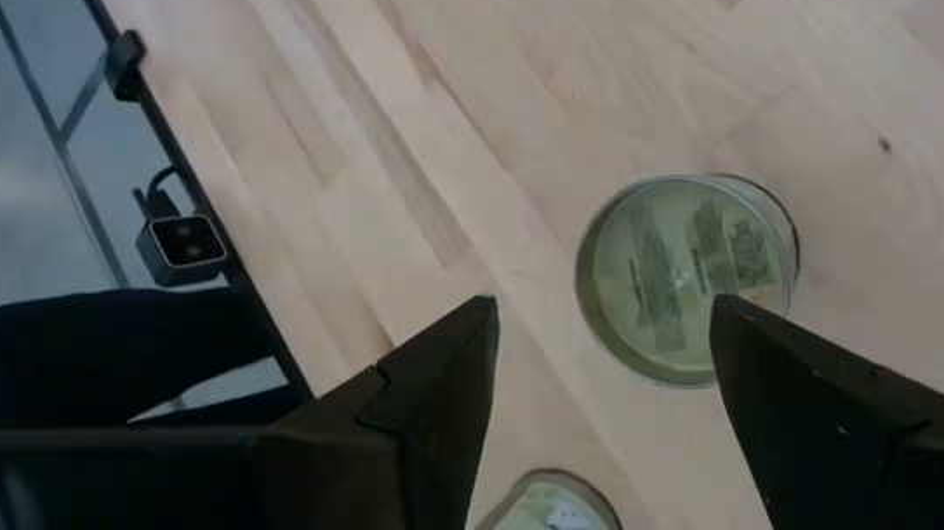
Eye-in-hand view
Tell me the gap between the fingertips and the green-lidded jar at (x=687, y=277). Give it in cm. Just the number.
11.2

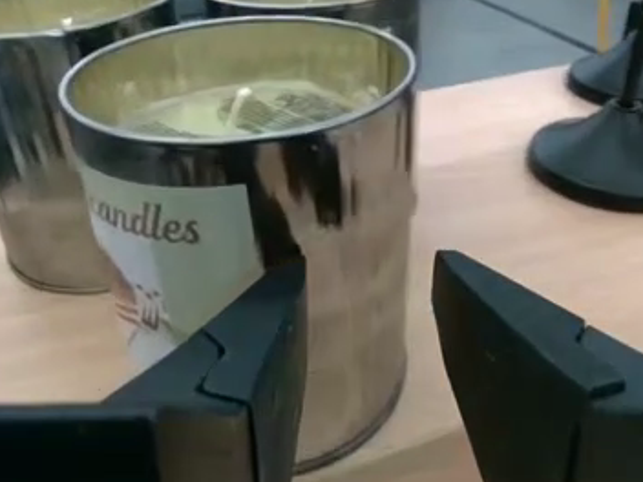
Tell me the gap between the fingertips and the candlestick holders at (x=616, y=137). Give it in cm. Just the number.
18.0

